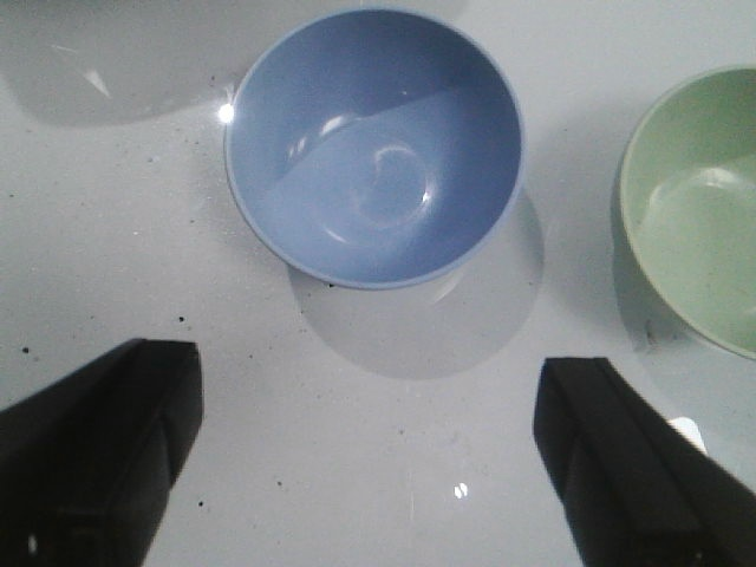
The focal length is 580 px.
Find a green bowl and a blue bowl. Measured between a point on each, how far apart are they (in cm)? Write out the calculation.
Green bowl: at (689, 164), depth ≈ 30.8 cm
Blue bowl: at (373, 135), depth ≈ 31.8 cm
Gap across the image ≈ 16.8 cm
Depth gap = 31.8 - 30.8 = 1.0 cm
Straight-line distance = √(gap across the image² + depth gap²) = √(16.8² + 1.0²) = 16.8 cm
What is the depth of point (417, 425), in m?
0.284
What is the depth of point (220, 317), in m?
0.297
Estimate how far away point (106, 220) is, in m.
0.309
